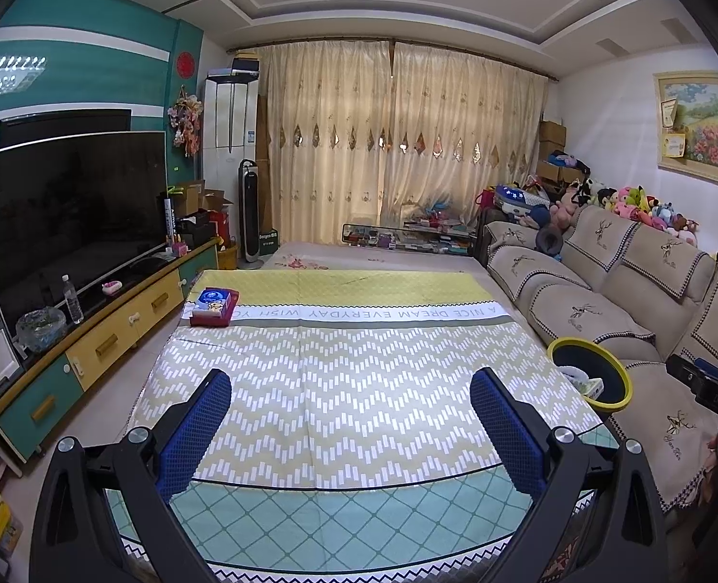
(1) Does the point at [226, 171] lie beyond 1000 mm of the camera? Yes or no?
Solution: yes
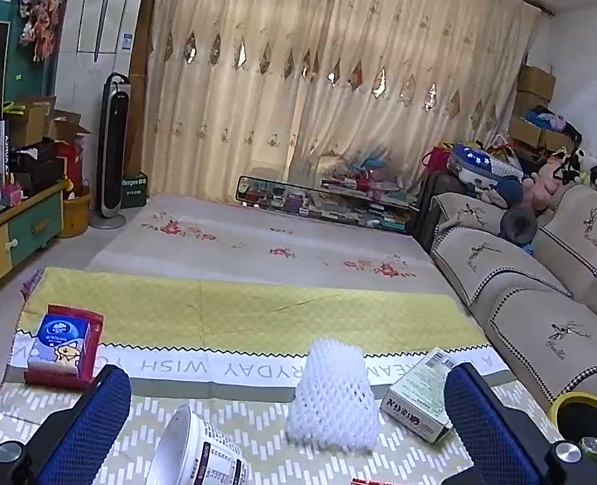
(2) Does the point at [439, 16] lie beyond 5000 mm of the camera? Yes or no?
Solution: no
